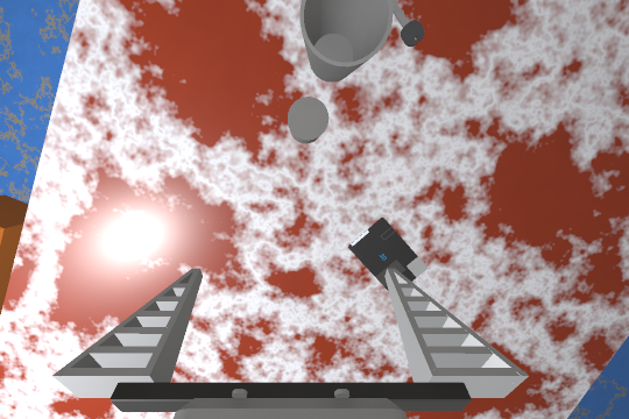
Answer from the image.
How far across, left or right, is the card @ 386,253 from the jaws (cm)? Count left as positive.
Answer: -10.6
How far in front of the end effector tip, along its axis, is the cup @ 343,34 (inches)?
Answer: 8.8
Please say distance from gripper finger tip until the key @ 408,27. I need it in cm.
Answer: 27.4
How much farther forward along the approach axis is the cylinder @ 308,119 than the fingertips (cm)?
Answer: 13.4
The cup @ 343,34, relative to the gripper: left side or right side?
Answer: right
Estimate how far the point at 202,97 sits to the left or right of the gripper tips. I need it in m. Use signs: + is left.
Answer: +0.100
